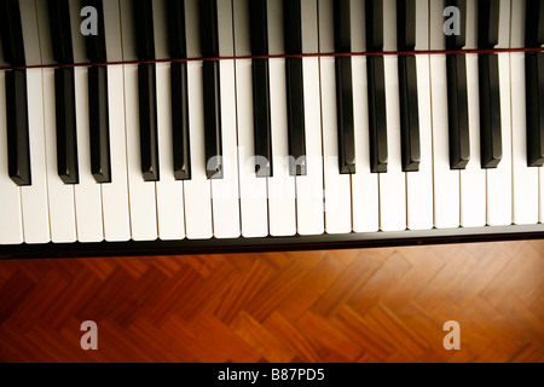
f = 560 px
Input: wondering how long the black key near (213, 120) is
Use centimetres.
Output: 9.7 centimetres
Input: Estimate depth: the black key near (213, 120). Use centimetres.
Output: 46.2 centimetres
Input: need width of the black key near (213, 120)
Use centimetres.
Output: 1.3 centimetres
